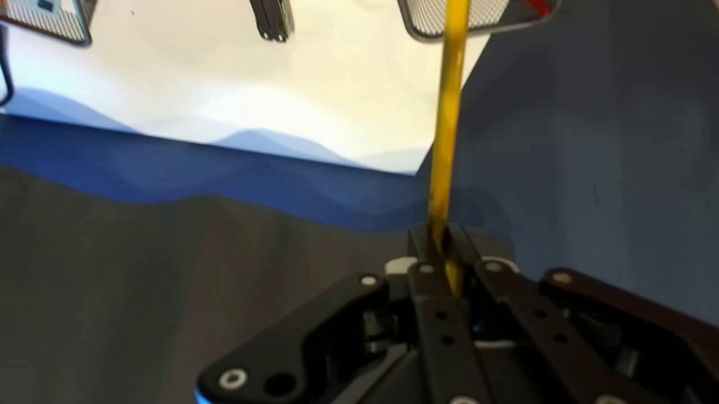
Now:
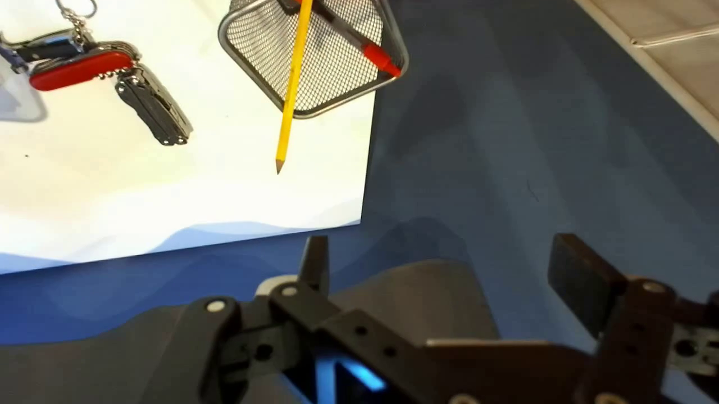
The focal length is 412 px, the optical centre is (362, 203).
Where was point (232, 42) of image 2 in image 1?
out of view
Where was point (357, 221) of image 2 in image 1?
[413, 172]
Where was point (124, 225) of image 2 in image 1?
[197, 110]
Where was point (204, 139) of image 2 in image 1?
[302, 45]
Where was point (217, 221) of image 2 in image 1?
[283, 132]
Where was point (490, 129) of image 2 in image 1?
[573, 121]
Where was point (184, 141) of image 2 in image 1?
[283, 40]
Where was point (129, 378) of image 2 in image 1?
[174, 250]
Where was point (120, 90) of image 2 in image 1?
out of view
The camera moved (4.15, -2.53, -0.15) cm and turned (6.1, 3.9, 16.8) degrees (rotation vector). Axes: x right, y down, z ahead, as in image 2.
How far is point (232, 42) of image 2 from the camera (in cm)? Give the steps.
Match in image 1: out of view, so can't triangulate
Depth by eye ≈ 31.1 cm
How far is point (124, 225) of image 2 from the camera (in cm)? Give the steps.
Match in image 1: (197, 110)
Lens distortion: small
With the camera's turn undone = (197, 110) rotated by (-6.1, -3.9, -16.8) degrees = (152, 209)
Parallax in x = 152 − 124 = 28 px
Pixels from centre = 152 − 362 = -210 px
Depth = (focal length × move right − pixels from centre × move ahead) ÷ parallax = (412 × 4.15 − (-210) × (-0.15)) ÷ 28 = (1709.8 − 31.5) ÷ 28 = 1678.3 ÷ 28 = 59.9 cm
